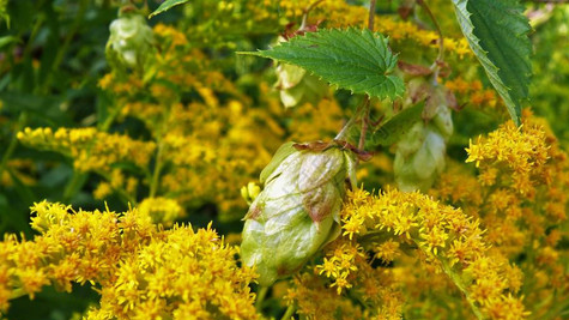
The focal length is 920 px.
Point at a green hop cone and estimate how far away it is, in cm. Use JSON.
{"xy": [295, 209], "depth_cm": 22.9}
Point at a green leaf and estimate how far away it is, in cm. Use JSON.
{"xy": [343, 60], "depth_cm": 23.8}
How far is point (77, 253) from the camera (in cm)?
22.1
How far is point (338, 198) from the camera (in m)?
0.23
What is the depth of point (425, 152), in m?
0.26
